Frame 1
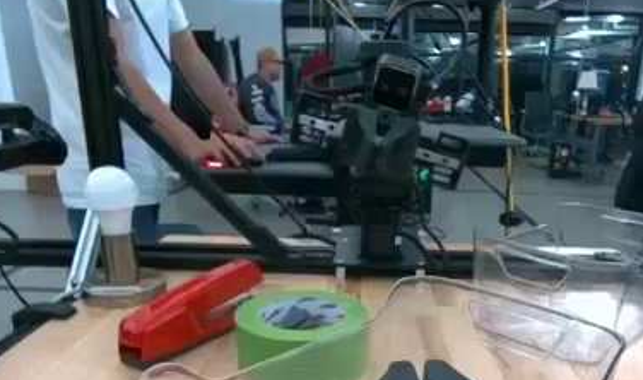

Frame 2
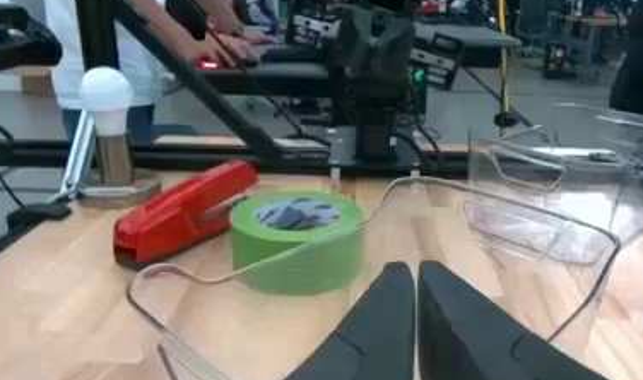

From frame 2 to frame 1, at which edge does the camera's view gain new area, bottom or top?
top
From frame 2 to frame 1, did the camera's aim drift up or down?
up
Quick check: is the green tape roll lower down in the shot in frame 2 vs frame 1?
no
